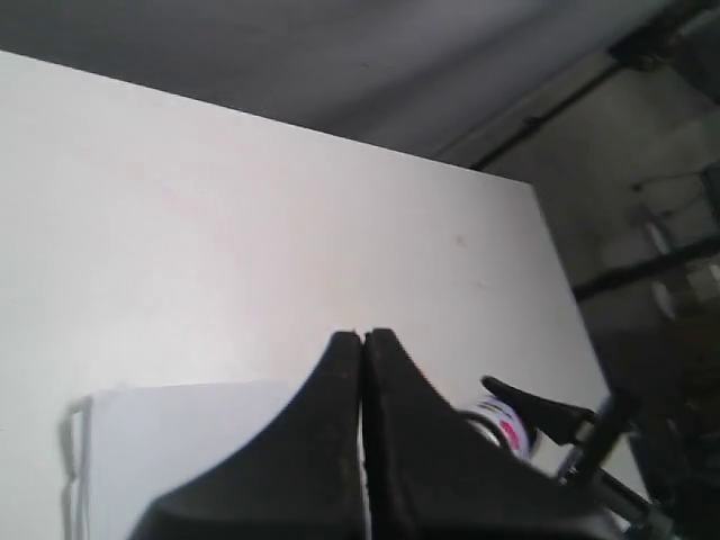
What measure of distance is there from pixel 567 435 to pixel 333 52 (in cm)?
80.5

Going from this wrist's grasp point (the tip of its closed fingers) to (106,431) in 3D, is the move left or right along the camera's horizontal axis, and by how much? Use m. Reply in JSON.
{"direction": "left", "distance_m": 0.172}

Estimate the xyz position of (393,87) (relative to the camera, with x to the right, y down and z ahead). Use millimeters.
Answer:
(73, -327, 1151)

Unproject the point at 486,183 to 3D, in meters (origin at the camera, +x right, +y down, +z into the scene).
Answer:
(0.212, -0.100, 0.914)

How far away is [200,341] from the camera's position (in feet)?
1.49

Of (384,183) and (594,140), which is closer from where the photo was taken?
(384,183)

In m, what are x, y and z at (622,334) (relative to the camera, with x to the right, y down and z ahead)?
(1.427, 0.484, 3.010)

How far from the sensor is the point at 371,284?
0.62 meters

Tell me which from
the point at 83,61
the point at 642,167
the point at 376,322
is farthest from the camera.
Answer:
the point at 642,167

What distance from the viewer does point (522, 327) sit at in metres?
0.81

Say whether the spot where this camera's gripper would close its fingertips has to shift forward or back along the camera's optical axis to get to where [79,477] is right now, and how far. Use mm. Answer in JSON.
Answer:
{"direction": "forward", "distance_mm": 236}

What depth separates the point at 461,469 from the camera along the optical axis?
6.6cm

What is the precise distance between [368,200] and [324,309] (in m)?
0.18

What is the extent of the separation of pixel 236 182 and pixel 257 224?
4.7 cm

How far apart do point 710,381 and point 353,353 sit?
3.60 m

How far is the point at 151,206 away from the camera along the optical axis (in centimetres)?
47.5

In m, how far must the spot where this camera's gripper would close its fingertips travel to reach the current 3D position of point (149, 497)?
0.33

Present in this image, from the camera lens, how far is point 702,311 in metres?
3.19

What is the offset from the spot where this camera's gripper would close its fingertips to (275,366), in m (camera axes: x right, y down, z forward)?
(-0.075, 0.076, 0.372)

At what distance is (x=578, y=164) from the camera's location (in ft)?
11.08

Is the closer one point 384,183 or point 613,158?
point 384,183

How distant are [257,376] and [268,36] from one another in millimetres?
641

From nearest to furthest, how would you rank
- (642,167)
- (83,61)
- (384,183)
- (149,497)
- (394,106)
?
1. (149,497)
2. (384,183)
3. (83,61)
4. (394,106)
5. (642,167)

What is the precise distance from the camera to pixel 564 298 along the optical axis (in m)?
0.94

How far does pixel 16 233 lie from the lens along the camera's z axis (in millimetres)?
395

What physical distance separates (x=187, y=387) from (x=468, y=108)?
108.3cm

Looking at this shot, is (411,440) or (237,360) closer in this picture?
(411,440)
